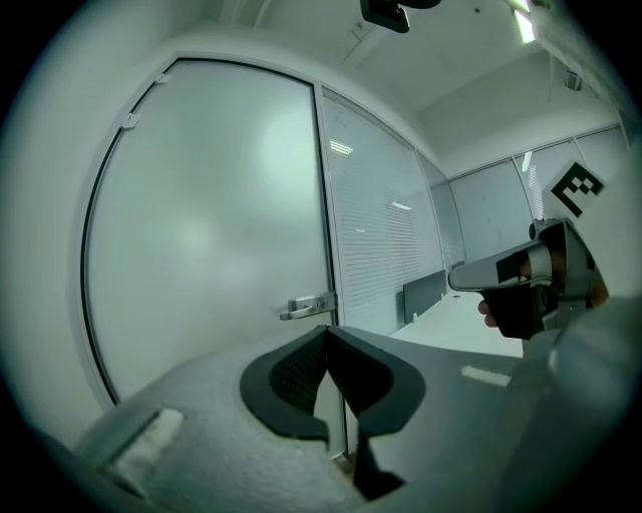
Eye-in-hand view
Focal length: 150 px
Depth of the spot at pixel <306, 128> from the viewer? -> 60.3 centimetres
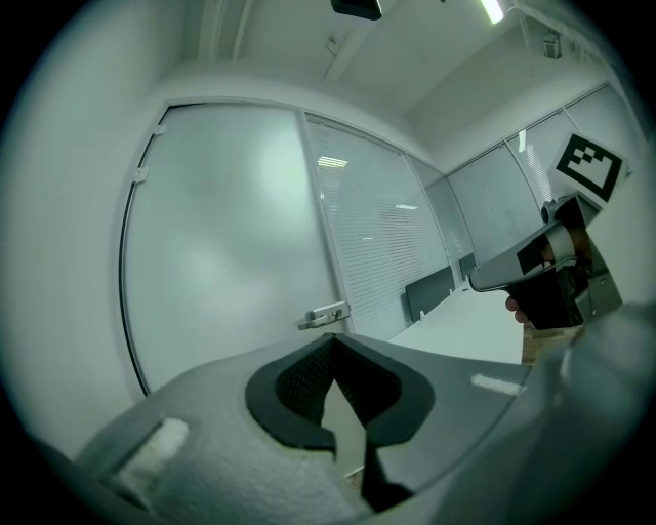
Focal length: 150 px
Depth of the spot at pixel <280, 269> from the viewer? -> 58.5 centimetres
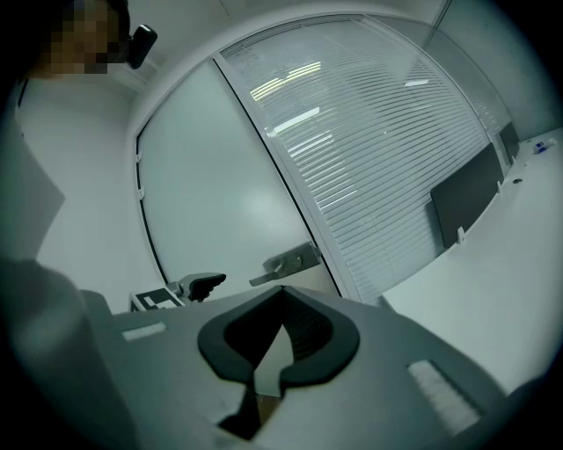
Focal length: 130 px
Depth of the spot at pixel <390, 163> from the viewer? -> 36.1 centimetres
